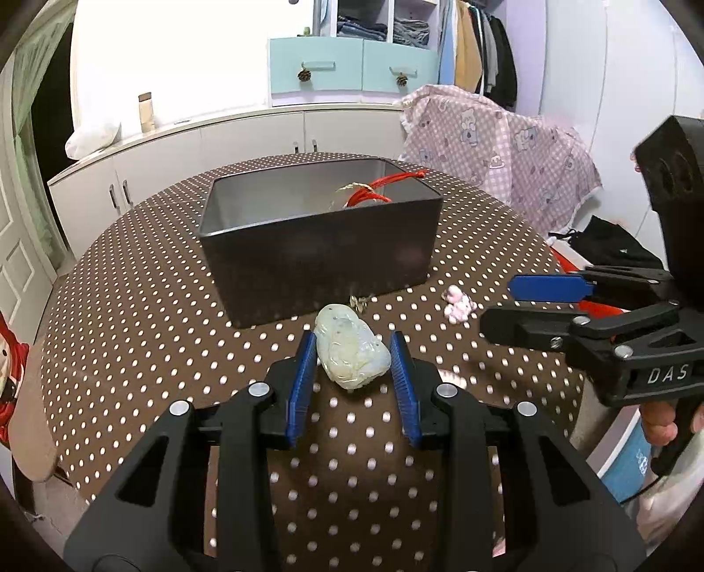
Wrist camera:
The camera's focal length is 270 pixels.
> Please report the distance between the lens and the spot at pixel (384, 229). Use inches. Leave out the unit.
5.9
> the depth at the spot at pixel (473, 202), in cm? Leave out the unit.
31.5
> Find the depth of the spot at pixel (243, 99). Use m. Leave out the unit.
1.064
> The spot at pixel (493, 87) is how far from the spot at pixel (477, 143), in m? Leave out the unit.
0.610
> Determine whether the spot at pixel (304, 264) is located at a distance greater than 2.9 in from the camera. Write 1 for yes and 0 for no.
1
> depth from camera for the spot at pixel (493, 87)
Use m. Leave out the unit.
0.967
